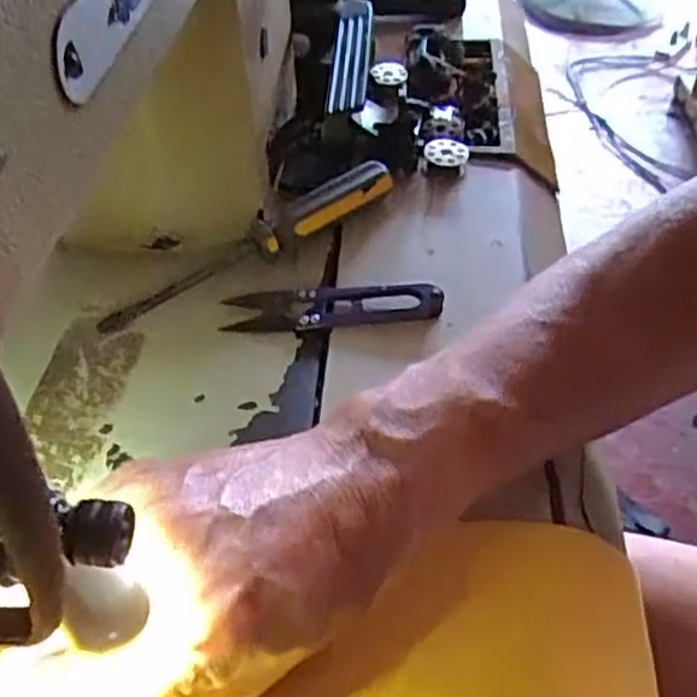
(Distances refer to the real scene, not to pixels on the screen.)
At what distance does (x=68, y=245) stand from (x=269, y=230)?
0.344 feet

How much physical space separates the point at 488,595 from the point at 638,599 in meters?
0.057

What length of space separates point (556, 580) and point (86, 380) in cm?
20.7

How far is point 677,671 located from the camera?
0.443m

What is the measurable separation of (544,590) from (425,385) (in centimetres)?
8.5

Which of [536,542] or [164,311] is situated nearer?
[536,542]

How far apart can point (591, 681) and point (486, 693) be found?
0.038 metres

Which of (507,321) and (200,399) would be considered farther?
(200,399)

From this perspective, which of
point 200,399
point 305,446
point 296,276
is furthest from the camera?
point 296,276

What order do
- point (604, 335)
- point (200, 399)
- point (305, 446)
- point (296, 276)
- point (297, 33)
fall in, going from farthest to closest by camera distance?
point (297, 33), point (296, 276), point (200, 399), point (604, 335), point (305, 446)

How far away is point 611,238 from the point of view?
0.306m

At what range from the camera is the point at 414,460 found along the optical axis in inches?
9.95

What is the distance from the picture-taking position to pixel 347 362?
1.133 ft

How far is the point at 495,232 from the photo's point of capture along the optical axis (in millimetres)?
413

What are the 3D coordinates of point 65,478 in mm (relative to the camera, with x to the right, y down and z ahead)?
(-110, 50, 305)

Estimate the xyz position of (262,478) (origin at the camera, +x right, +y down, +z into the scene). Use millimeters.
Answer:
(-26, 39, 237)

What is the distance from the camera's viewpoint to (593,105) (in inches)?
78.79

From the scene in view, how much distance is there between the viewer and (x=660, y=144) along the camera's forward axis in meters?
1.954

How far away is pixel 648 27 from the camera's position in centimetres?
237.5

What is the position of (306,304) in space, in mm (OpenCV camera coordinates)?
(-20, -21, 369)

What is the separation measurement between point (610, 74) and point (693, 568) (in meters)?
1.933

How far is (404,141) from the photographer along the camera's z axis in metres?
0.453

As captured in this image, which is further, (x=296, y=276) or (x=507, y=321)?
(x=296, y=276)
